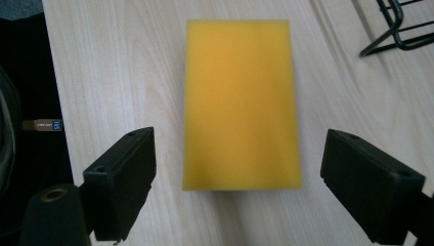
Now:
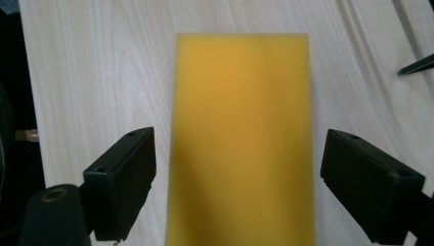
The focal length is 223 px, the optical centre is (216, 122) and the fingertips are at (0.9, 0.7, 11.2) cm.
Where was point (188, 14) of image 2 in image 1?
[191, 10]
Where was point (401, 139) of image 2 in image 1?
[364, 105]
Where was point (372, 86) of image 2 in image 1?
[340, 65]
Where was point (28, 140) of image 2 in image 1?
[35, 130]
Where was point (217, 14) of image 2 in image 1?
[215, 10]
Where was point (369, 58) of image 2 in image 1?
[336, 44]
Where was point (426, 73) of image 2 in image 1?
[379, 55]
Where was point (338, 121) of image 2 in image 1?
[315, 93]
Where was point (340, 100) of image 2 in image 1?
[316, 77]
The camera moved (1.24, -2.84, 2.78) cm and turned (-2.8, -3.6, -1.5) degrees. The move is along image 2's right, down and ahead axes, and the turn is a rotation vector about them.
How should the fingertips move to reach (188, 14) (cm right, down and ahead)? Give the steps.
In image 1: (191, 10)
Lens distortion: small
Corrected for the turn = (191, 10) rotated by (2.8, 3.6, 1.5) degrees = (208, -4)
Disparity in x = 208 - 188 = 20 px
Pixels from centre = 208 - 216 = -8 px
Depth = (focal length * move right - pixels from centre * move ahead) / disparity = (223 * 1.24 - (-8) * 2.78) / 20 = (276.52 - (-22.24)) / 20 = 298.76 / 20 = 14.9 cm
Right of the camera = (x - centre x) * depth / focal length = (188 - 216) * 14.9 / 223 = -1.9 cm
Down from the camera = (y - centre y) * depth / focal length = (14 - 122) * 14.9 / 223 = -7.2 cm
Offset = (right, down, depth) - fingertips = (-1.9, -7.2, 14.9) - (0.9, 0.7, 11.2) = (-2.8, -7.9, 3.7) cm
Between the fingers? no
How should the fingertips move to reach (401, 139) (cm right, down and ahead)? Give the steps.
In image 1: (364, 105)
Lens distortion: small
Corrected for the turn = (364, 105) rotated by (2.8, 3.6, 1.5) degrees = (386, 97)
Disparity in y = 97 - 139 = -42 px
Pixels from centre = 97 - 122 = -25 px
Depth = (focal length * move down - pixels from centre * move ahead) / disparity = (223 * (-2.84) - (-25) * 2.78) / (-42) = (-633.32 - (-69.5)) / (-42) = -563.82 / (-42) = 13.4 cm
Right of the camera = (x - centre x) * depth / focal length = (401 - 216) * 13.4 / 223 = 11.1 cm
Down from the camera = (y - centre y) * depth / focal length = (139 - 122) * 13.4 / 223 = 1.0 cm
Offset = (right, down, depth) - fingertips = (11.1, 1.0, 13.4) - (0.9, 0.7, 11.2) = (10.2, 0.3, 2.2) cm
Between the fingers? no
